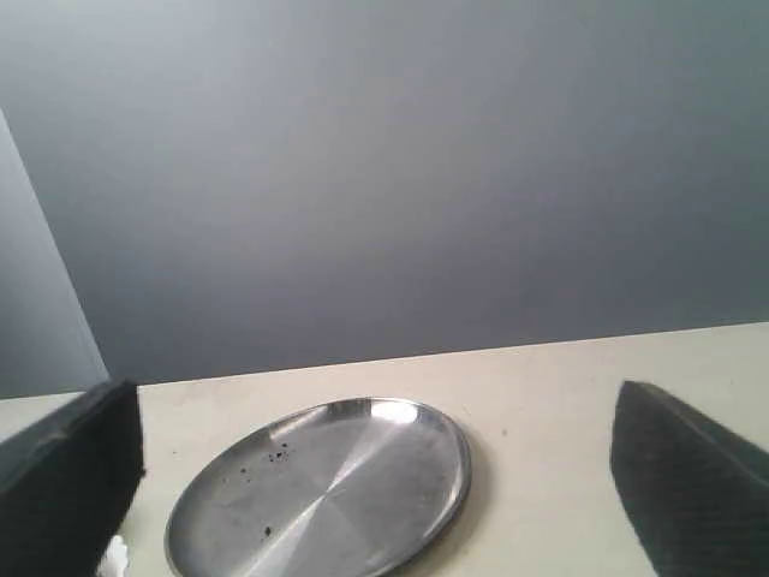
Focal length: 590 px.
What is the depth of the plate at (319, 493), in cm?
50.2
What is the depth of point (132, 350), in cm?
114.4
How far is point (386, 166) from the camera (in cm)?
85.7
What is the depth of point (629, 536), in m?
0.390
